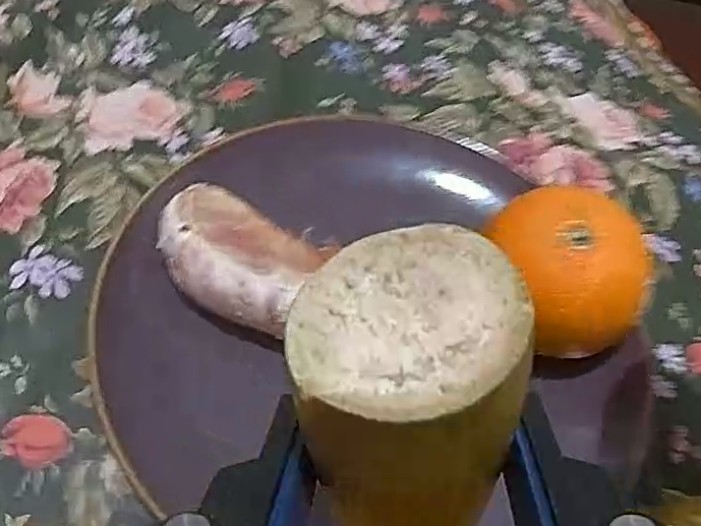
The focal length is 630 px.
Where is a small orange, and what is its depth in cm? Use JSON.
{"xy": [571, 270], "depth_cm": 19.7}
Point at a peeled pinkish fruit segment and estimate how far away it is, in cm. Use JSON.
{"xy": [240, 249], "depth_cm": 19.8}
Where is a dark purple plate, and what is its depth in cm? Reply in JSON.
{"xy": [169, 351], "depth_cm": 18.8}
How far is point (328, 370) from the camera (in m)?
0.086
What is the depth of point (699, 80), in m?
1.646
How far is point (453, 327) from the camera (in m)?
0.090
